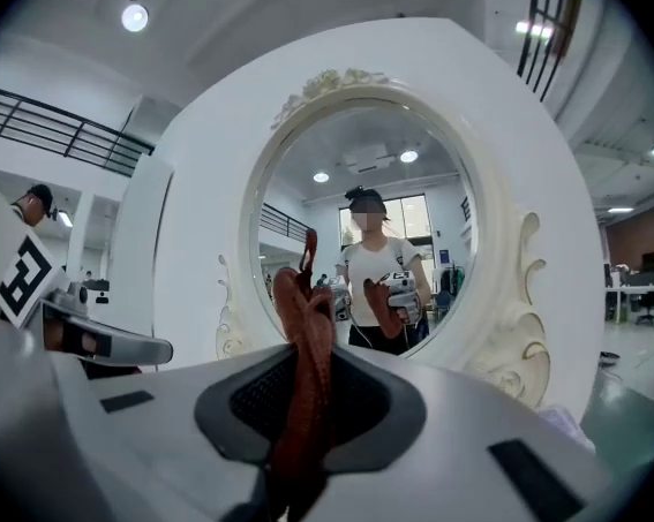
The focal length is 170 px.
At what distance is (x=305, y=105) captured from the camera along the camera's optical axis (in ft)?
1.092

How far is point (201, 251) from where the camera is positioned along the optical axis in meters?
0.462

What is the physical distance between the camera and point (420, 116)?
248mm

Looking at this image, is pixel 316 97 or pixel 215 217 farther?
pixel 215 217

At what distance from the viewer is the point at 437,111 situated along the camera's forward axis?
0.207m

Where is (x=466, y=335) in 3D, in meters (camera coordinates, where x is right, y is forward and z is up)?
(0.175, 0.178, -0.094)

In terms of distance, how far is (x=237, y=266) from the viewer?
1.175 feet

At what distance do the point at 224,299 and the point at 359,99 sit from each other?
1.857 feet

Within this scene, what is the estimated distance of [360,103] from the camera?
308 mm

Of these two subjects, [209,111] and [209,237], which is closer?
[209,237]

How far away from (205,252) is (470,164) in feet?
2.067

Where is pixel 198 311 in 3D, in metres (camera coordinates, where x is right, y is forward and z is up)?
(-0.385, 0.442, -0.158)

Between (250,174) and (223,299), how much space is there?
1.040 feet

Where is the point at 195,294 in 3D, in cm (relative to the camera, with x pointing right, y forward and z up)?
(-41.1, 46.0, -10.9)

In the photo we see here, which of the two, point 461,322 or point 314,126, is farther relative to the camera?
point 314,126

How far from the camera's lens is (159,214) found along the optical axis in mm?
800

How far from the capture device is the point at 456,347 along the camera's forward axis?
182mm

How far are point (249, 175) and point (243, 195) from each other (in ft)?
0.174

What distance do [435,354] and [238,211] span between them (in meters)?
0.469

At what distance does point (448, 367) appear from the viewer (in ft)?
0.596

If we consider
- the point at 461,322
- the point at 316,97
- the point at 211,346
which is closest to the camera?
the point at 461,322

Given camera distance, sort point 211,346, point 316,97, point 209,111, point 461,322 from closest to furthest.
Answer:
point 461,322 < point 316,97 < point 211,346 < point 209,111

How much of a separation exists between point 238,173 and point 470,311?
569mm
